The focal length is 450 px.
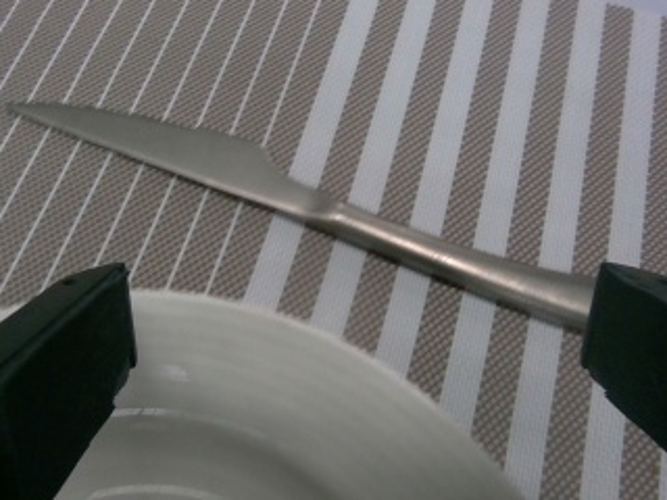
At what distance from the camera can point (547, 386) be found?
0.477ft

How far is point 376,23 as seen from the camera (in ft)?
0.61

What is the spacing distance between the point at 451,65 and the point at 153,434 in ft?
0.54

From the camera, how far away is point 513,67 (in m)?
0.18

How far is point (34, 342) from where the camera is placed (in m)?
0.06

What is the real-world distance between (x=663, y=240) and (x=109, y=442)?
0.19 m

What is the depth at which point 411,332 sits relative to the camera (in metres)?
0.15

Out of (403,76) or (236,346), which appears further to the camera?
(403,76)

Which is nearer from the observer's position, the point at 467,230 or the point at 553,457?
the point at 553,457

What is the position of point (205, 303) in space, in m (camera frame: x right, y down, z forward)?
(-0.031, 0.013, 0.108)

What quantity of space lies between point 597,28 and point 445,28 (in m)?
0.06

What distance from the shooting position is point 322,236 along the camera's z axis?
156mm

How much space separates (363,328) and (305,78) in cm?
9.9

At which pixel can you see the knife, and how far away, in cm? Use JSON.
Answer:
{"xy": [290, 192], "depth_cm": 16.0}

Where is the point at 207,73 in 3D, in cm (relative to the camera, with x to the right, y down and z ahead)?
(-4.9, -6.9, 17.4)

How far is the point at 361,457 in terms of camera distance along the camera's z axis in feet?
0.34

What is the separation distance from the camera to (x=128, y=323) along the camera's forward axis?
8.3cm

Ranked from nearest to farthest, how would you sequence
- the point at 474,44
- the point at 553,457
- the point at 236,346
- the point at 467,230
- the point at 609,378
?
the point at 609,378 < the point at 236,346 < the point at 553,457 < the point at 467,230 < the point at 474,44

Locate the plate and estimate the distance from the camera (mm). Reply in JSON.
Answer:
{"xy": [269, 415], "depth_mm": 106}

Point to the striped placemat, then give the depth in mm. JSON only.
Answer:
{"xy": [497, 103], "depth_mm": 177}
